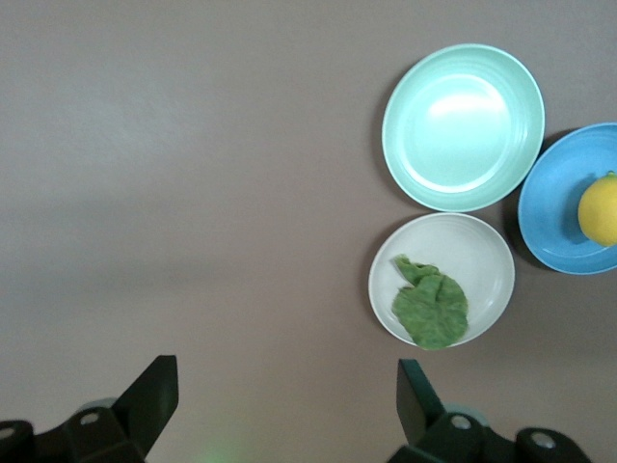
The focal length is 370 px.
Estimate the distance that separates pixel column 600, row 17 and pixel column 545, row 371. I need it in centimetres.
Close to 48.7 centimetres.
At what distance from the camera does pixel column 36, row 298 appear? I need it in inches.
It's roughly 21.4 inches from the lens.
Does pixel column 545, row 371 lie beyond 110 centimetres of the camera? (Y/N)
N
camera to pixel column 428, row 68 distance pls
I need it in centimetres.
44.2 centimetres or so.
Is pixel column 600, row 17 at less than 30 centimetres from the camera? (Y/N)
N
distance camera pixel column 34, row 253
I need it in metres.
0.524 metres or so.
